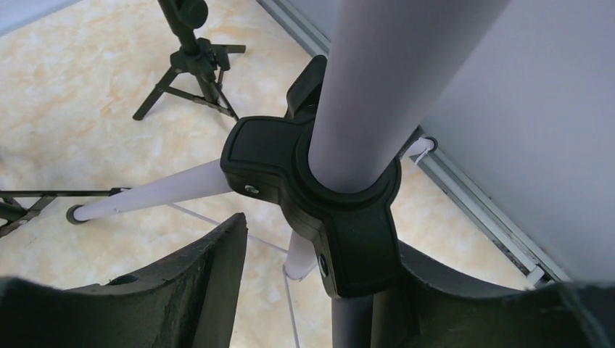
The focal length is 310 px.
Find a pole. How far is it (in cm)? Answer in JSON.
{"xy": [404, 41], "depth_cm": 4.2}
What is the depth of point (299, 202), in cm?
8.0
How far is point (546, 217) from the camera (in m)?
0.33
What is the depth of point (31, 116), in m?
0.36
